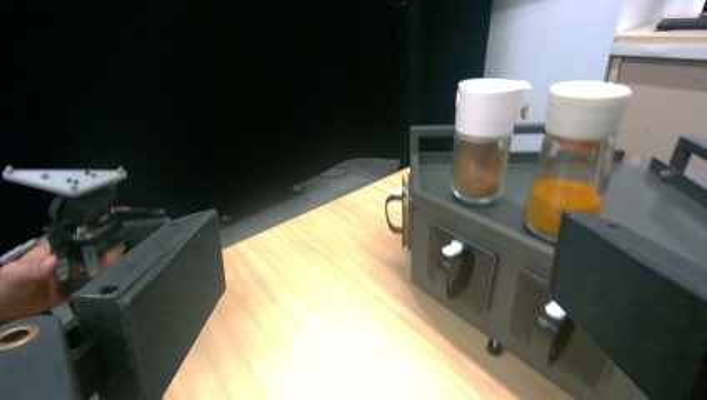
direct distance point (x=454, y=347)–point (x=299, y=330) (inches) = 7.1
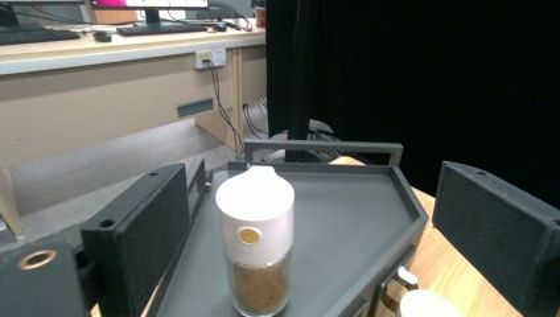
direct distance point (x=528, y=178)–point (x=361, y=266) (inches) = 33.7
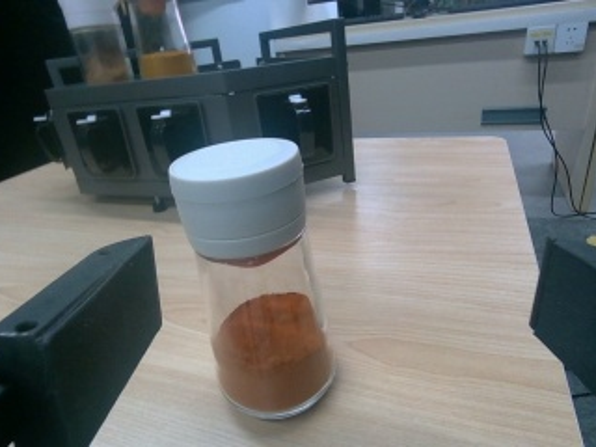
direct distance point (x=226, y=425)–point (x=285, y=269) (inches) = 4.1
